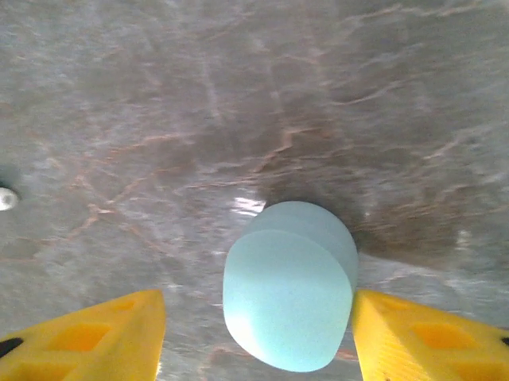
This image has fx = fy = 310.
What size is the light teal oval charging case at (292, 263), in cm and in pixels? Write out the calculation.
Actual span ≈ 5.0 cm
Endpoints: (270, 364), (306, 203)
Span in pixels = √((306 - 270)² + (364 - 203)²) = 165 px
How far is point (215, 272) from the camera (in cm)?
13.7
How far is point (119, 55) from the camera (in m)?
0.107
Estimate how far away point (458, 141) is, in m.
0.081
